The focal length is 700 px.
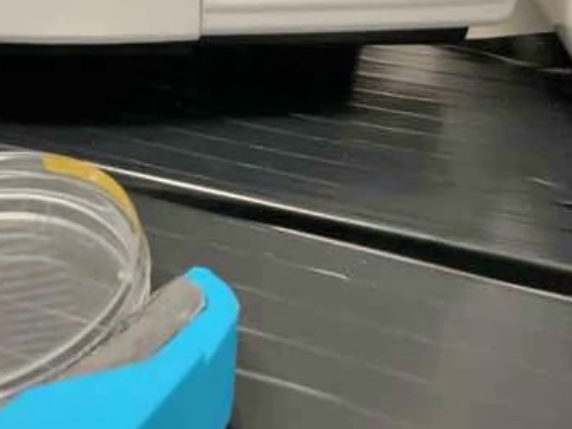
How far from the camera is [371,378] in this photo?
0.561 feet

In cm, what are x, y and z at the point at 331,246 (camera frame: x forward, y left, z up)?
(19.9, -1.3, -0.9)

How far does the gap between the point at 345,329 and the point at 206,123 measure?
8.9cm

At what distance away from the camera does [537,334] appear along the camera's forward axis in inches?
7.27

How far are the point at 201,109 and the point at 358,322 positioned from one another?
0.096 metres

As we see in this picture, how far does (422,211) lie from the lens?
212 millimetres

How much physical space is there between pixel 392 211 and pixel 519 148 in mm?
53

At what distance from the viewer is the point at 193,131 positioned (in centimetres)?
22.9

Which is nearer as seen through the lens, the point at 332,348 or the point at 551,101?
the point at 332,348

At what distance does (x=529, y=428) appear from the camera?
0.166 m

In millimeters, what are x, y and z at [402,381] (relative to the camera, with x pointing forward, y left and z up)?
(171, -27, -40)

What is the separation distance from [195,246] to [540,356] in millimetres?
91

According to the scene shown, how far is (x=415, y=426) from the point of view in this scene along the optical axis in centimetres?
16.3

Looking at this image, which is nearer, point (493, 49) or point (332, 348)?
point (332, 348)

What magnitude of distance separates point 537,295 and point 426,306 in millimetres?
30

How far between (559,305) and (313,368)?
0.068m

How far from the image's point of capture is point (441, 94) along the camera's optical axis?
0.254 metres

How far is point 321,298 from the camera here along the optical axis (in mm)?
186

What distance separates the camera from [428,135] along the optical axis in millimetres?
237

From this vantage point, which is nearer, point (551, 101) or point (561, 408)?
point (561, 408)

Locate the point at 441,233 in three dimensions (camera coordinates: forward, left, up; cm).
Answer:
(20.6, -4.4, -0.6)
